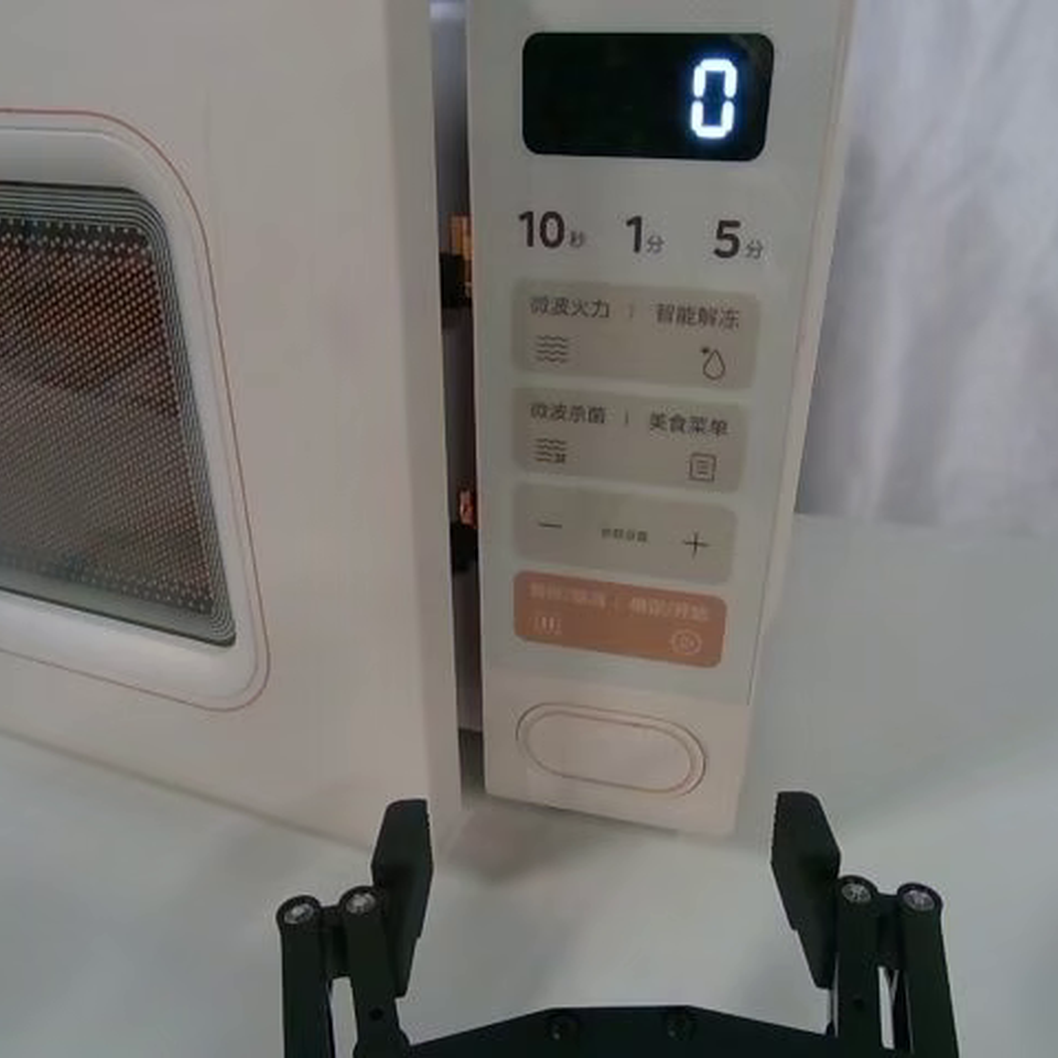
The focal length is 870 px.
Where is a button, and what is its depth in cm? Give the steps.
Position in the image: (616, 748)
Edges: (519, 734), (704, 766)
Span in pixels = sqrt((704 - 519)^2 + (766 - 734)^2) = 188 px
Physical span ≈ 5.7 cm
Distance = focal length * physical span / span in pixels = 870 * 5.7 / 188 = 26.4 cm
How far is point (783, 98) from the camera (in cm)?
17.6
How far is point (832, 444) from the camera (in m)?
0.586
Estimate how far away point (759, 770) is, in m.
0.318
